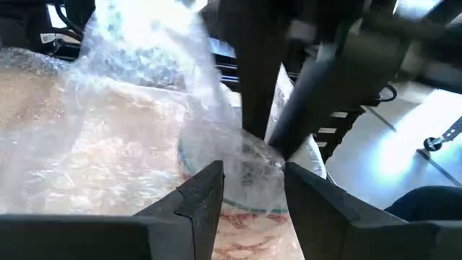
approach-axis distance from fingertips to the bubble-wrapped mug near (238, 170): 0.7 centimeters.
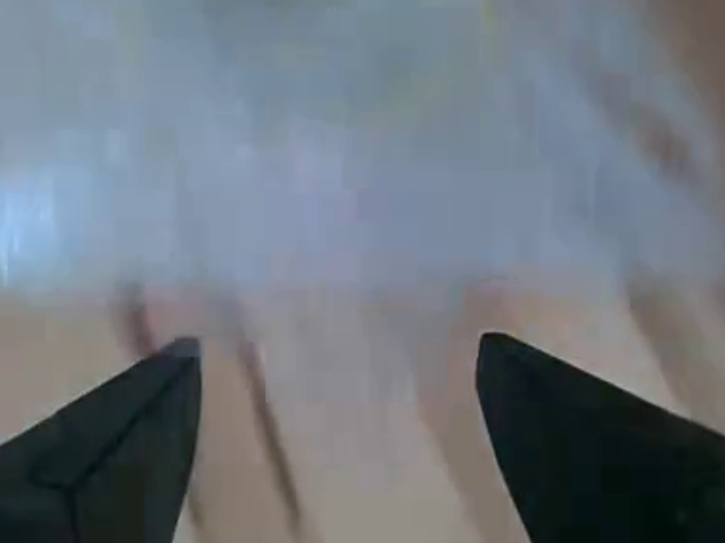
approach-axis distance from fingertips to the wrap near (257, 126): 14.4 centimeters.
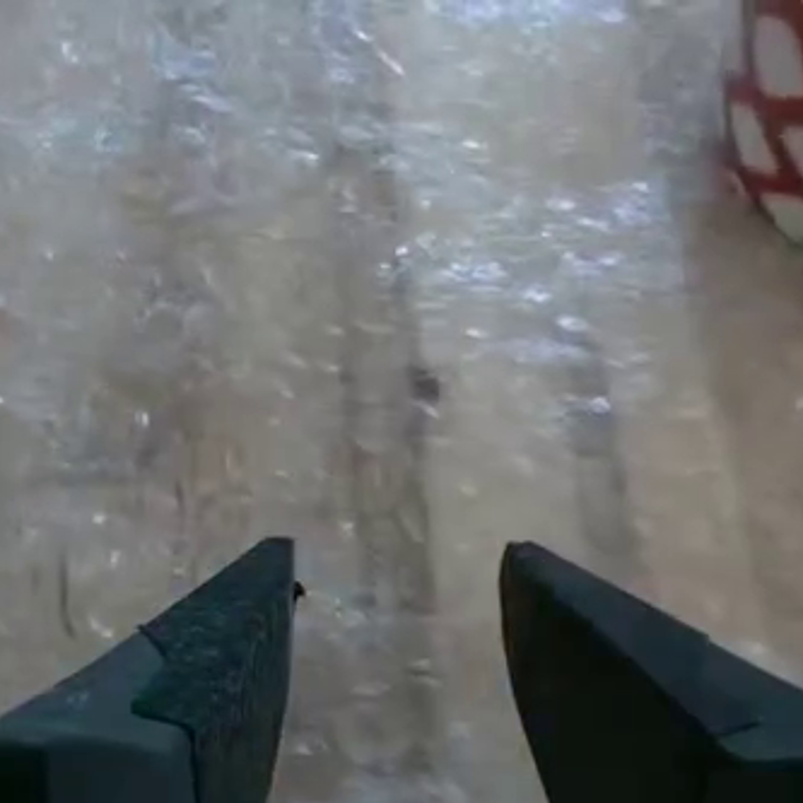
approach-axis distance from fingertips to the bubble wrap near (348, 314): 5.6 centimeters.
